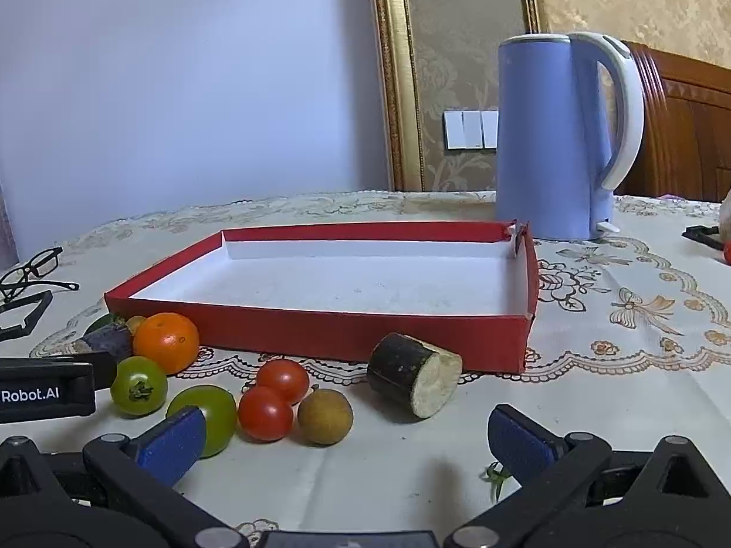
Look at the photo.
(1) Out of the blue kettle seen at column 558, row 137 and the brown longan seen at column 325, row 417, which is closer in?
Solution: the brown longan
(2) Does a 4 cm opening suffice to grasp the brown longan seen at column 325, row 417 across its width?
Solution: yes
